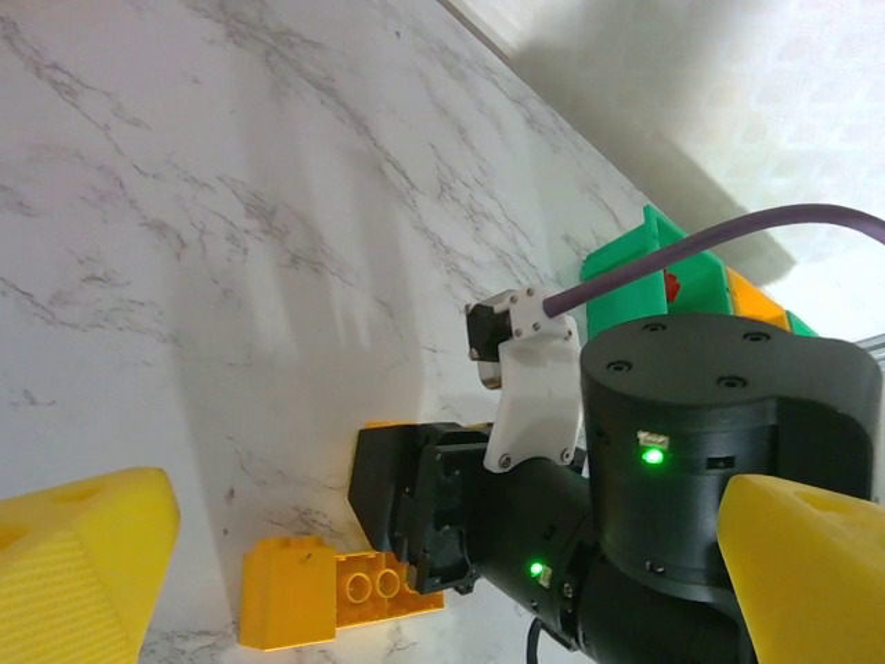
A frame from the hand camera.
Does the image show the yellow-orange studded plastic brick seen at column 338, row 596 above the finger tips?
no
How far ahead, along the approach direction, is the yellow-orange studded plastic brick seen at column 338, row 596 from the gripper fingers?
3.4 in
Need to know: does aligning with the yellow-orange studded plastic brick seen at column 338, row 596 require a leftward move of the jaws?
yes
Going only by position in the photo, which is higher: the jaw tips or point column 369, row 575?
the jaw tips
